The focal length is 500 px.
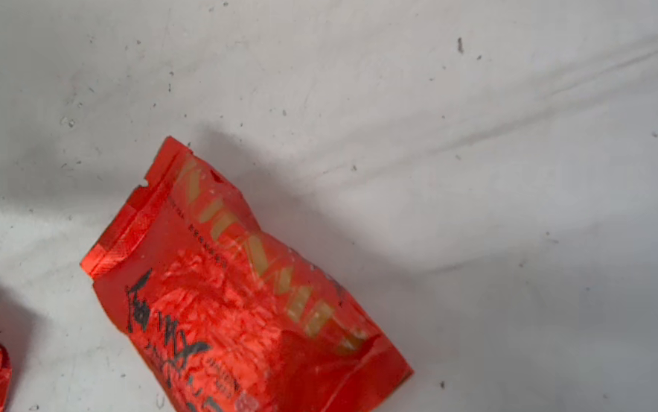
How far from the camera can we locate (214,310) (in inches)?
5.32

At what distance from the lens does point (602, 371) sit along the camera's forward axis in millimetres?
131

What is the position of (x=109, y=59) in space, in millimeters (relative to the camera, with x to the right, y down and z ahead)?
(-95, -59, 201)

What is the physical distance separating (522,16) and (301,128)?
0.244 feet

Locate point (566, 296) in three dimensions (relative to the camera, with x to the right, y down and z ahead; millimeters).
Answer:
(59, 21, 136)

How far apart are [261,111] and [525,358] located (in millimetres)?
105

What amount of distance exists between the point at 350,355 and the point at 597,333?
6.0 cm

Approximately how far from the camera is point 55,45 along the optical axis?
214mm

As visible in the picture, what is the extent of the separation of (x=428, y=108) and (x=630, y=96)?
5.2 cm

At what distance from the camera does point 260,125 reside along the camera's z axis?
0.562 feet

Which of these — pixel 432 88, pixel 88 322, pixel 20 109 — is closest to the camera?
pixel 432 88

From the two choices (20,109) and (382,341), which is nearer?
(382,341)

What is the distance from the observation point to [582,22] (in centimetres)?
14.6

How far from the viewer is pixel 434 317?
144mm

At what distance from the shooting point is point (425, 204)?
0.150 metres

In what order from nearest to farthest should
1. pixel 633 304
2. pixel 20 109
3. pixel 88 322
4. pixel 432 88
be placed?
1. pixel 633 304
2. pixel 432 88
3. pixel 88 322
4. pixel 20 109

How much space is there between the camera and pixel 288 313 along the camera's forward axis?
0.130m

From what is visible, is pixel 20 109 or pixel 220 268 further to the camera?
pixel 20 109

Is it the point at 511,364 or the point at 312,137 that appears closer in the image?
the point at 511,364

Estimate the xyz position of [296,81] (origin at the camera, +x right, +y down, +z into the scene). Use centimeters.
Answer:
(-1.2, -4.1, 17.0)

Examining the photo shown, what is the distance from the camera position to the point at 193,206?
144mm

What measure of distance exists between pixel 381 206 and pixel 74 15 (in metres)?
0.168
